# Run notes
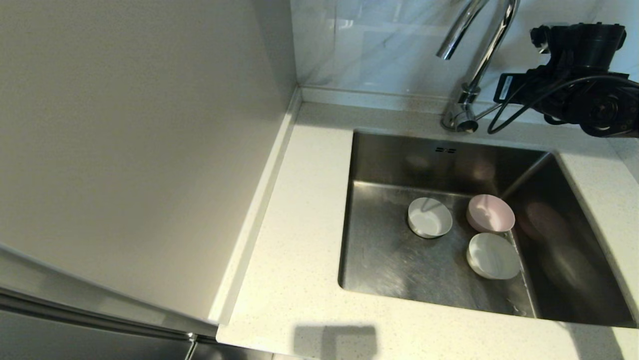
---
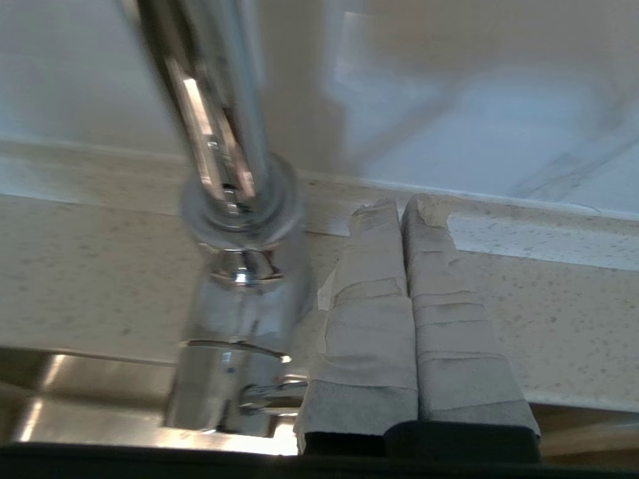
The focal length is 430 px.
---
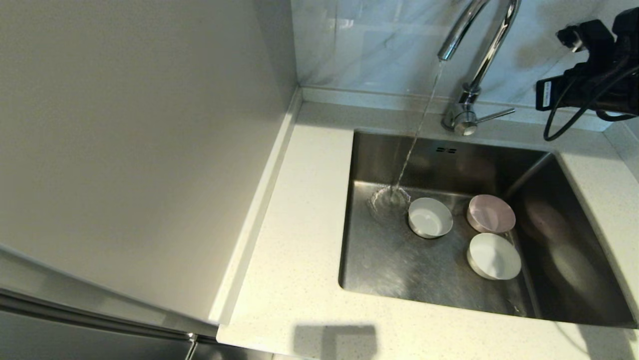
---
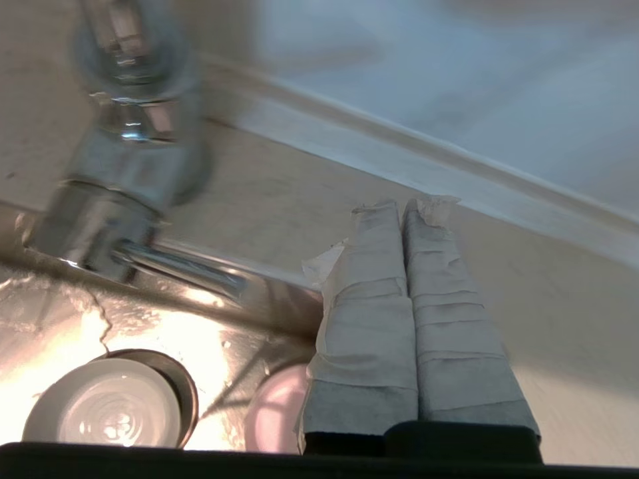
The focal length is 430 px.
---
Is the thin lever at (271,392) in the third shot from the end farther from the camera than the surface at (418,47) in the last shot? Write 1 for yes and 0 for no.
0
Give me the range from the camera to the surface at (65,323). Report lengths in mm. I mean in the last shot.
455 millimetres
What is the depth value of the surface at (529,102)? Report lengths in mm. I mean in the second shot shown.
184 millimetres
